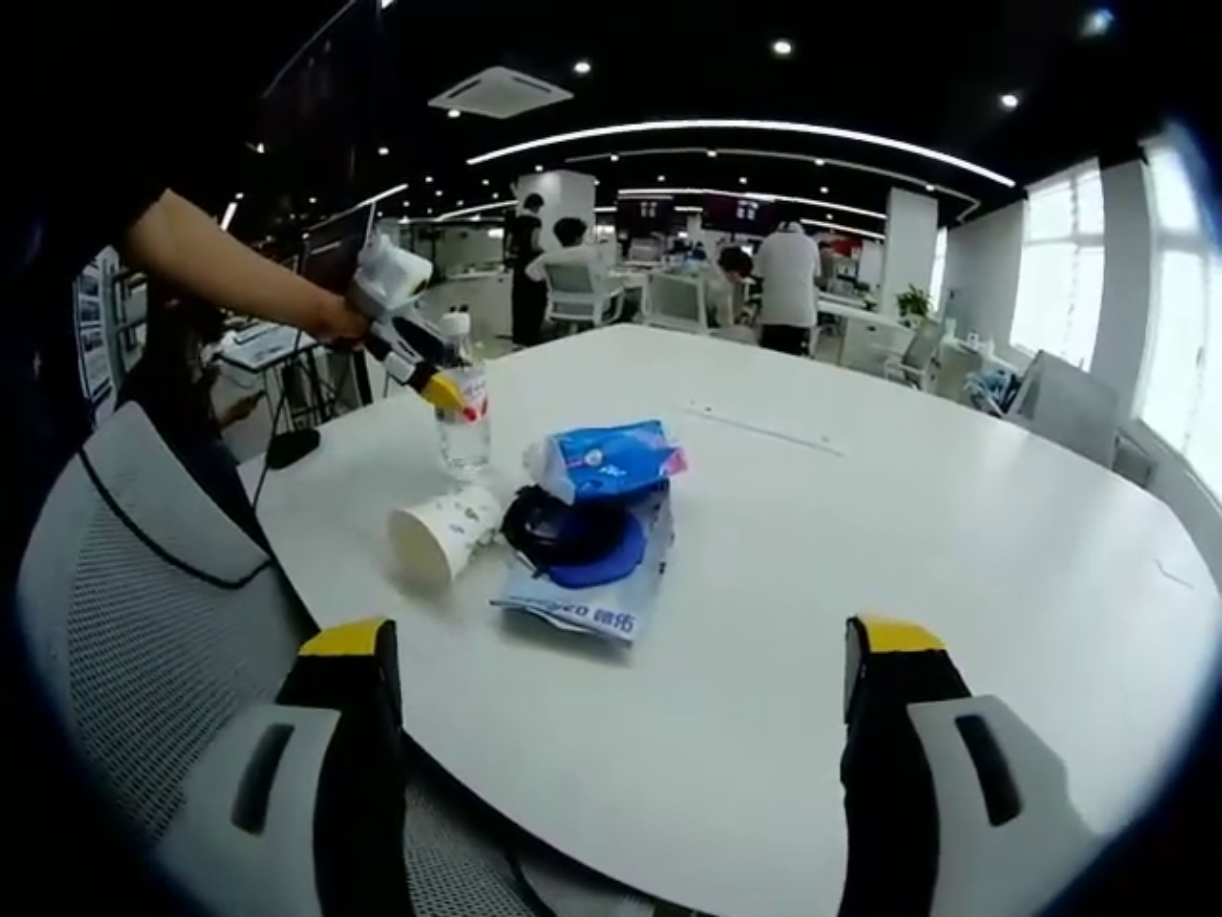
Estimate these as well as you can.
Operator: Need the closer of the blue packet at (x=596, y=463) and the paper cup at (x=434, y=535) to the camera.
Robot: the paper cup
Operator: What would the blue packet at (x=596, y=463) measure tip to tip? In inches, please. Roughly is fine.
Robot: 6in
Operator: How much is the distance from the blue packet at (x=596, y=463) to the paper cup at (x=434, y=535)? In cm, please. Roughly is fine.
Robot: 15cm
